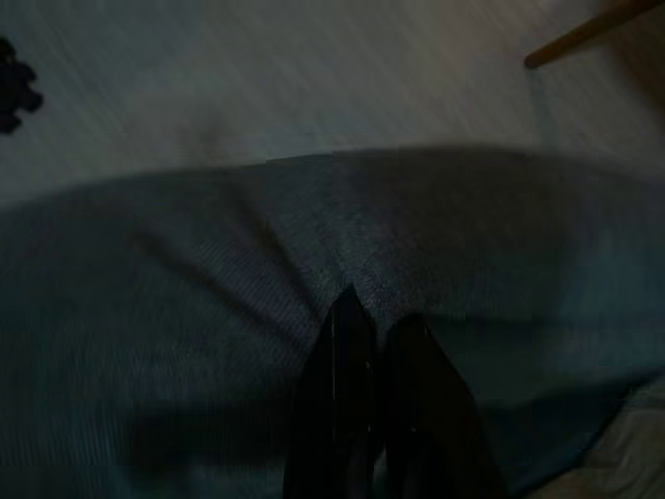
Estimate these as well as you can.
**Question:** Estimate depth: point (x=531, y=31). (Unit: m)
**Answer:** 0.624 m

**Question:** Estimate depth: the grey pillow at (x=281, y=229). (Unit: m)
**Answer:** 0.108 m

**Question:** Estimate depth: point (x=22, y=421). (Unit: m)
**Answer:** 0.097 m

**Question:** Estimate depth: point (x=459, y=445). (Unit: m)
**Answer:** 0.062 m

